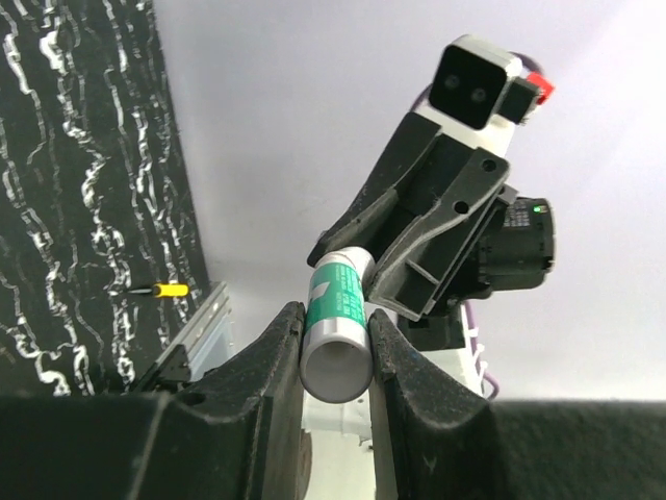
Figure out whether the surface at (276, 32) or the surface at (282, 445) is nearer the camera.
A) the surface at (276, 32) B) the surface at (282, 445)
B) the surface at (282, 445)
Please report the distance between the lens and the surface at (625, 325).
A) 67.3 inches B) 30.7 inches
B) 30.7 inches
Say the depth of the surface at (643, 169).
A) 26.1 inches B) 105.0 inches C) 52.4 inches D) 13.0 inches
A) 26.1 inches
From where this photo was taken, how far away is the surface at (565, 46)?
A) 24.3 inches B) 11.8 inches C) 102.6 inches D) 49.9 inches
A) 24.3 inches
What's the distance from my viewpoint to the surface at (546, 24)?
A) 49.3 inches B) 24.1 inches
B) 24.1 inches
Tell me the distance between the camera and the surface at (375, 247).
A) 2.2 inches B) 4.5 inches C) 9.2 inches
C) 9.2 inches
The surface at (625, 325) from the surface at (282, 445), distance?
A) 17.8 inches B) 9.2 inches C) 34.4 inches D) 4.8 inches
C) 34.4 inches
